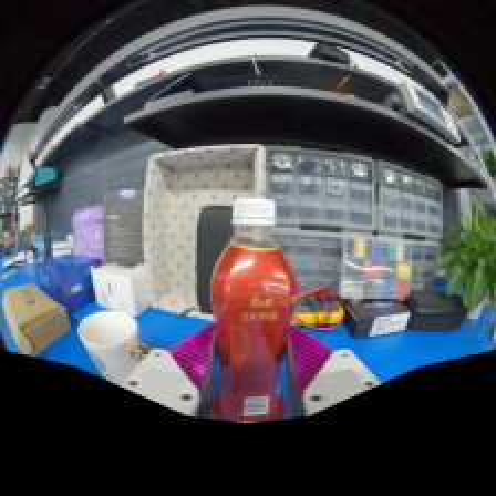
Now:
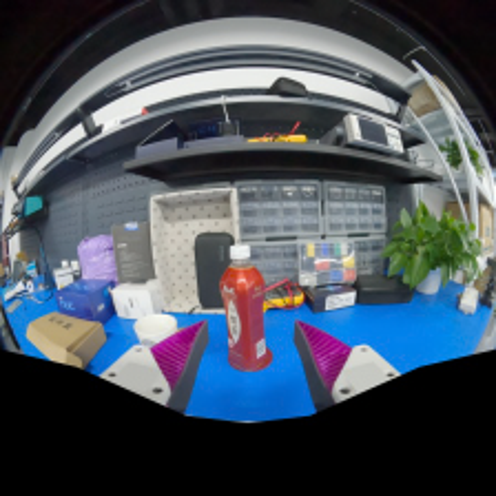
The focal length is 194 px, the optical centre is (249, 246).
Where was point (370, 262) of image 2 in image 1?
[422, 274]
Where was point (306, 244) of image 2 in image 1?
[355, 240]
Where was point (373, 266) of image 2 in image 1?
[424, 280]
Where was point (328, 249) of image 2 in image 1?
[382, 249]
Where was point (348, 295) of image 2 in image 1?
[401, 317]
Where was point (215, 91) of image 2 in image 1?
[248, 61]
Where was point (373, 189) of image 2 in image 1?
[430, 182]
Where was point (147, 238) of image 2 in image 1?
[144, 210]
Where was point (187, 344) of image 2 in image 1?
on the gripper
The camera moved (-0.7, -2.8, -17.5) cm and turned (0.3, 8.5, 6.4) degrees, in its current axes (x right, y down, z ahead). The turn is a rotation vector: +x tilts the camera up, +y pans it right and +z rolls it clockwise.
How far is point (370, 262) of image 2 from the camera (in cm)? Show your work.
Match in image 1: (422, 274)
Lens distortion: too large to triangulate
Estimated depth ≈ 62.7 cm
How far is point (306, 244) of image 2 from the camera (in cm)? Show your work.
Match in image 1: (355, 240)
Lens distortion: too large to triangulate
Estimated depth ≈ 58.6 cm
